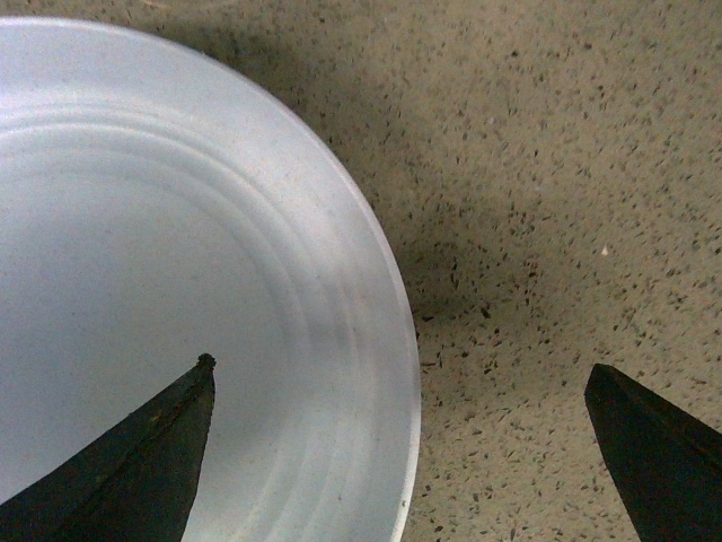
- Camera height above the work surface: 0.15 meters
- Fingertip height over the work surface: 0.05 meters
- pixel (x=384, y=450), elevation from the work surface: 0.02 meters
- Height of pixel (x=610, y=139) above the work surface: 0.00 meters
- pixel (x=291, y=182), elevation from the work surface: 0.02 meters
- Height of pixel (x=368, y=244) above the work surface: 0.03 meters
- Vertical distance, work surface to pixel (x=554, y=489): 0.00 meters
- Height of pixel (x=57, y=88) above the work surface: 0.02 meters
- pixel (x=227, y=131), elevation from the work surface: 0.02 meters
